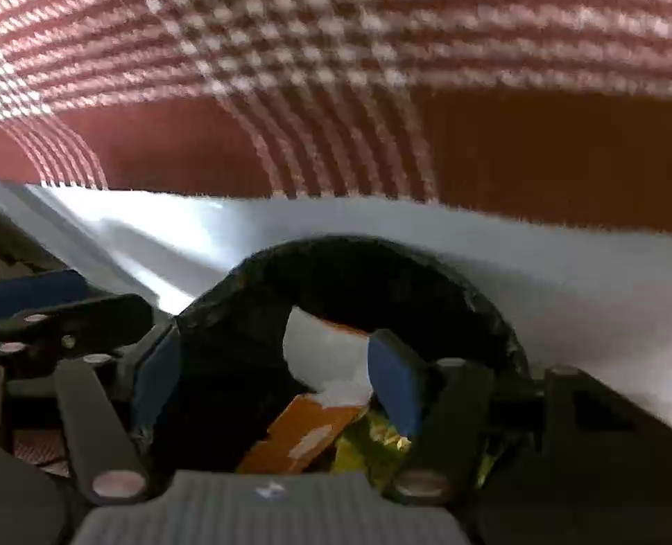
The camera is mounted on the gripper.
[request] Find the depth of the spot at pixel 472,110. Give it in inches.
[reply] 6.1 inches
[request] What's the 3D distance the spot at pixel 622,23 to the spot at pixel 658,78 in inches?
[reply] 0.8 inches
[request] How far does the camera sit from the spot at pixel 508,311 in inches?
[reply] 14.5 inches
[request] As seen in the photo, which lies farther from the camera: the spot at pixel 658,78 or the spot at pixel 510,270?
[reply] The spot at pixel 510,270
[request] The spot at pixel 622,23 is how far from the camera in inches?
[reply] 4.2 inches
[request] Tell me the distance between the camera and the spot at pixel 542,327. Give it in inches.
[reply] 14.6 inches
